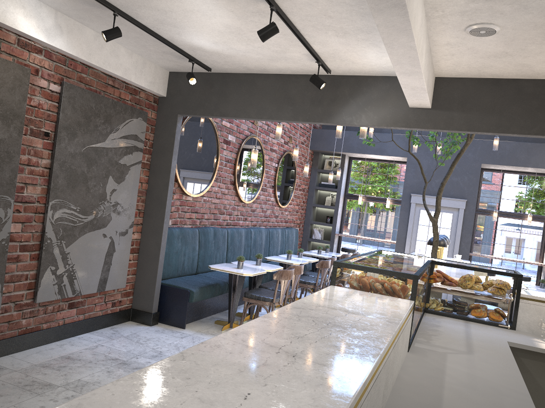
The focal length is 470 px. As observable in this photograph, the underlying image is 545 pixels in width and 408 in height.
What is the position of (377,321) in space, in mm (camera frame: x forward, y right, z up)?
(2062, 459, -496)

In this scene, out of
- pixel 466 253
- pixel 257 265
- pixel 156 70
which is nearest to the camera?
pixel 156 70

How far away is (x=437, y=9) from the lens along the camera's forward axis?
3071 mm

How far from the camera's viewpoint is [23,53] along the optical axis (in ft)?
12.8

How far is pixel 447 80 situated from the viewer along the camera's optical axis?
4.43 metres

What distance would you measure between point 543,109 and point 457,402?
3111 millimetres

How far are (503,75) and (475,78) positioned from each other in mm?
246

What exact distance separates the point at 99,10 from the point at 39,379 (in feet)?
9.87

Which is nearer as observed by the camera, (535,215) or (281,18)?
(281,18)

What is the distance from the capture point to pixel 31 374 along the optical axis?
3764 mm

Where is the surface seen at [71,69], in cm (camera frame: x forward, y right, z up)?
(438, -186, 129)

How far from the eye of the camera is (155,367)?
46.9 inches

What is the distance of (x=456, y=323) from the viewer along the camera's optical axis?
3.76 metres

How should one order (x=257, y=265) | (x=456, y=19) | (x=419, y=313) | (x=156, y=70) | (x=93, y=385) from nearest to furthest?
(x=456, y=19) → (x=419, y=313) → (x=93, y=385) → (x=156, y=70) → (x=257, y=265)

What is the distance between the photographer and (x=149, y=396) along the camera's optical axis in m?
1.02

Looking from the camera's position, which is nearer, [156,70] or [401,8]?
[401,8]

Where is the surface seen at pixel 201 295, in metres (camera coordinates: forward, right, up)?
(5.72, -0.85, -1.06)

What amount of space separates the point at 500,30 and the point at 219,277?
15.2 ft

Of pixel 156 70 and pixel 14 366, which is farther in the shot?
pixel 156 70

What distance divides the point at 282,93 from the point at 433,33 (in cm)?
190

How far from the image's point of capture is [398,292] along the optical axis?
2774mm

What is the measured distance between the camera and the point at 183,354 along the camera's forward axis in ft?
4.34

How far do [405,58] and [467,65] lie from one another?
1163mm
